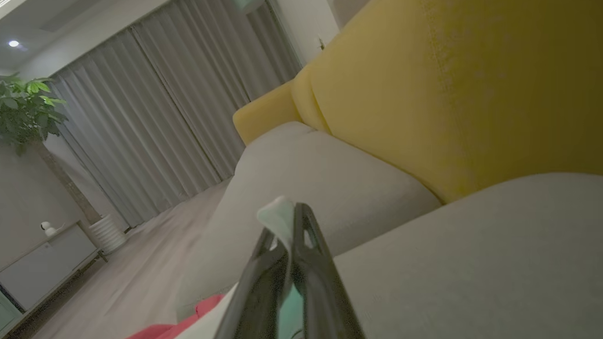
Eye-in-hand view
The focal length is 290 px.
As far as I can tell, the low cabinet at pixel 5,284 is 1.69 m from the camera.
As far as I can tell, the potted plant at pixel 16,110 is 2.46 m from the camera.
As far as I can tell, the point at 527,55 is 0.38 m from the camera.
As far as I can tell, the point at 462,121 is 0.44 m from the camera.
As far as I can tell, the point at 62,255 is 2.21 m from the camera.
As far as I can tell, the point at 491,225 is 0.29 m from the camera.
